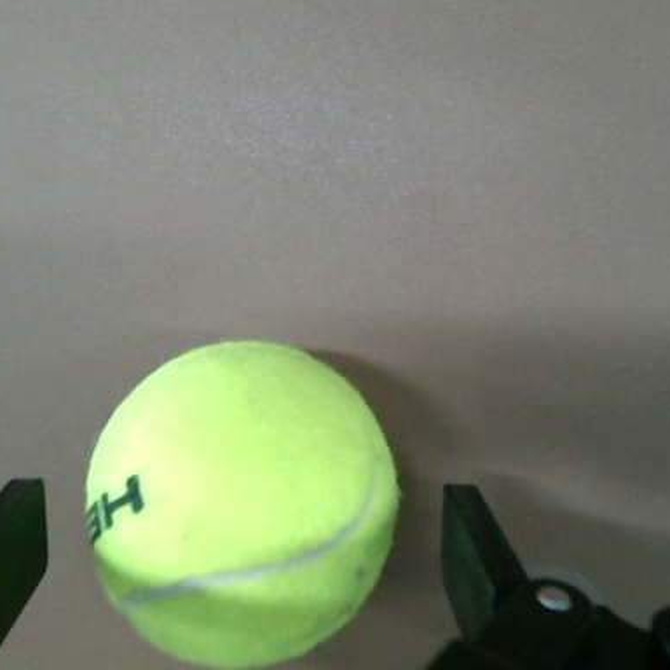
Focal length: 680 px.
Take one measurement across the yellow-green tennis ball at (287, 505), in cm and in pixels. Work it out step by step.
Physical size ≈ 6.0 cm
Edges: (88, 505), (396, 505)
Size in pixels = 396 − 88 = 308 px
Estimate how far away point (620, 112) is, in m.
0.157
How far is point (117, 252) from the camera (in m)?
0.190
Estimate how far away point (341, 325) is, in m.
0.174
